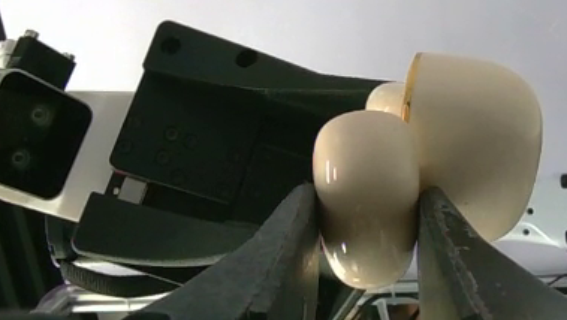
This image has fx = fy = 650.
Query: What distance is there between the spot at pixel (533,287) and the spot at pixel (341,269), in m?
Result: Looks like 0.062 meters.
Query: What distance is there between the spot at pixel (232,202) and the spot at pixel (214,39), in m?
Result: Looks like 0.063 meters.
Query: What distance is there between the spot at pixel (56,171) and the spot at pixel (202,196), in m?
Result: Looks like 0.065 meters.
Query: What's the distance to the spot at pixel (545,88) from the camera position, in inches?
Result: The depth is 31.4 inches.
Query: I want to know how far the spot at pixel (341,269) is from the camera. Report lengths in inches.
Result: 5.6 inches from the camera.
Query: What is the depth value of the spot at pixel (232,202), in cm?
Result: Approximately 25.4 centimeters.
